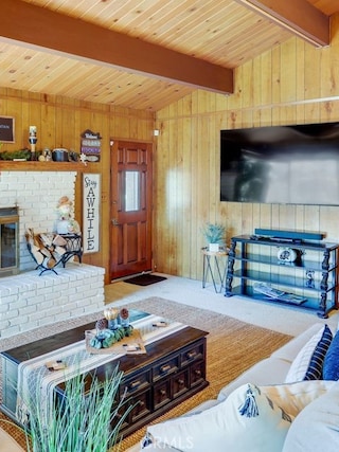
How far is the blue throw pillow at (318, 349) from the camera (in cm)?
176.5
